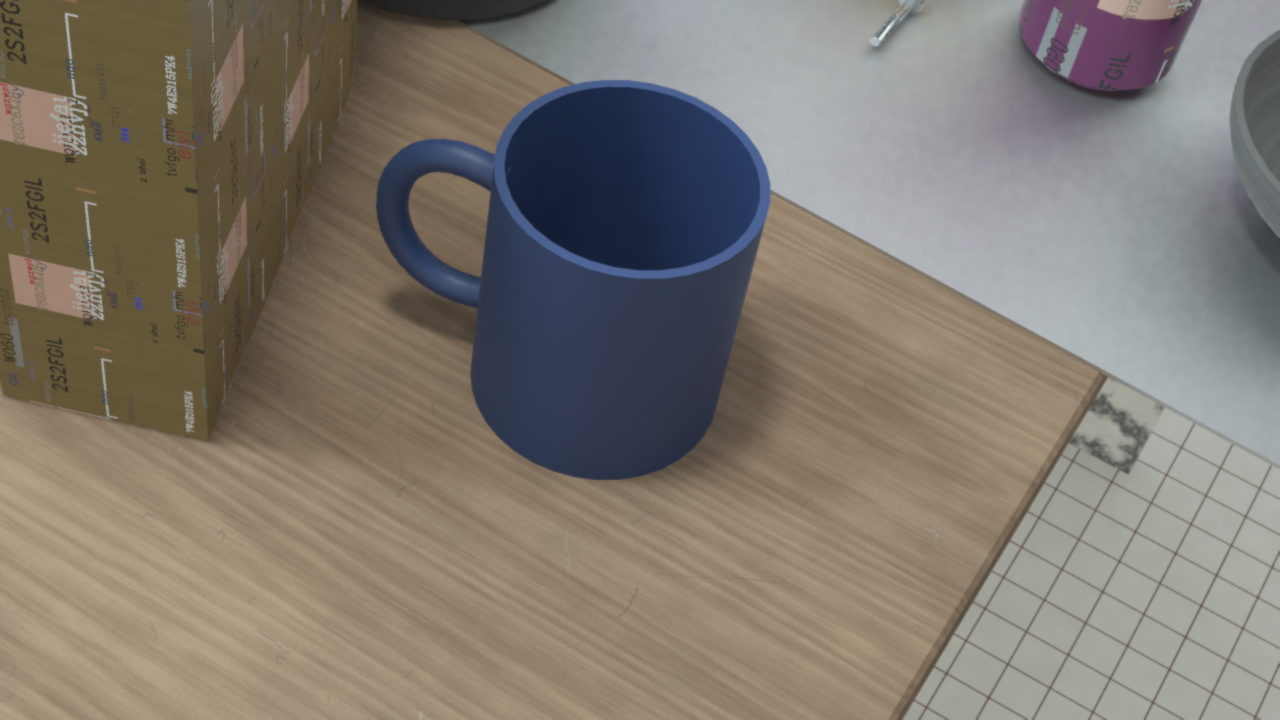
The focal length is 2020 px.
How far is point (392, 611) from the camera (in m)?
0.573
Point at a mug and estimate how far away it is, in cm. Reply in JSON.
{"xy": [579, 323], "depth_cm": 56.0}
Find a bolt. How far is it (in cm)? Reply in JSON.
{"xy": [896, 19], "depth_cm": 76.1}
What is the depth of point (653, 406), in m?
0.589
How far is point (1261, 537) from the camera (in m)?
1.748
